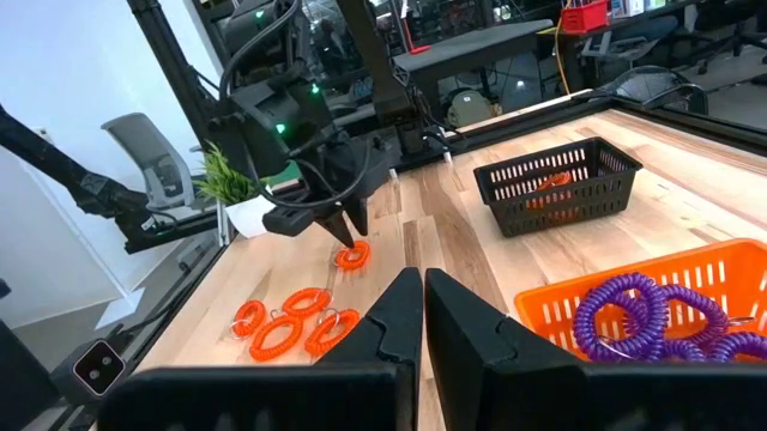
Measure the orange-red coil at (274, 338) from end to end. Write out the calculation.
Physical span: about 5.7 cm
Edges: (251, 353), (302, 322)
Span in the image = sqrt((302 - 251)^2 + (353 - 322)^2) = 60 px
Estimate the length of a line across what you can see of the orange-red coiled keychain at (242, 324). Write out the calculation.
Physical span: about 4.8 cm
Edges: (232, 336), (261, 303)
Span in the image = sqrt((261 - 232)^2 + (336 - 303)^2) = 44 px
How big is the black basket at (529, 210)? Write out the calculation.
Physical span: about 15.1 cm
Edges: (488, 204), (641, 166)
Span in the image = sqrt((641 - 488)^2 + (204 - 166)^2) = 158 px
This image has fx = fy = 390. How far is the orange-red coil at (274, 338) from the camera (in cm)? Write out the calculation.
Depth = focal length * physical span / span in the image = 390 * 5.7 / 60 = 37.0 cm
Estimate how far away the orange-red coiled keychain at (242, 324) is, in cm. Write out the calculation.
Depth = focal length * physical span / span in the image = 390 * 4.8 / 44 = 42.5 cm
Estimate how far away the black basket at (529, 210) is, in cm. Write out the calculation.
Depth = focal length * physical span / span in the image = 390 * 15.1 / 158 = 37.3 cm
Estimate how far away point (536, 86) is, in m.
2.93
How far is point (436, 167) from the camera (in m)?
0.72
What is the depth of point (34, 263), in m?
2.79
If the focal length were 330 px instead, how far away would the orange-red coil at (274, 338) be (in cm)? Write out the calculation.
Depth = focal length * physical span / span in the image = 330 * 5.7 / 60 = 31.4 cm
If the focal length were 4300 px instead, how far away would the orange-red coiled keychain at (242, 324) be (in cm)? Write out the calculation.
Depth = focal length * physical span / span in the image = 4300 * 4.8 / 44 = 469.1 cm
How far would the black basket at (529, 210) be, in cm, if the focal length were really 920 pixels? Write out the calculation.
Depth = focal length * physical span / span in the image = 920 * 15.1 / 158 = 87.9 cm
